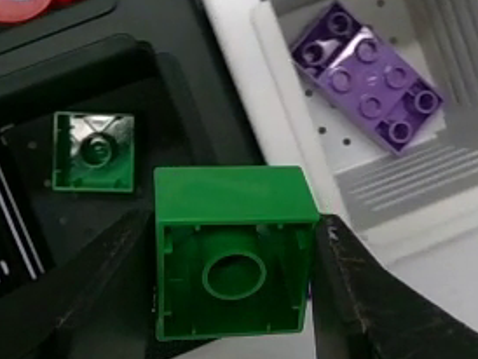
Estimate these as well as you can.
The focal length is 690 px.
<question>The green lego @ (238,227) is fixed. To meet it, should the green brick @ (93,145) go farther from the camera or closer to the camera? Choose one of those two.
(A) closer
(B) farther</question>
<answer>(A)</answer>
<question>Which side of the image would the green lego @ (238,227) move toward on its way to the green brick @ (93,145), the left or the right?
(A) left
(B) right</question>
<answer>(A)</answer>
<question>To get the green brick @ (93,145) to the green lego @ (238,227), which way does it have to go in the frame: down or up?
(A) up
(B) down</question>
<answer>(B)</answer>
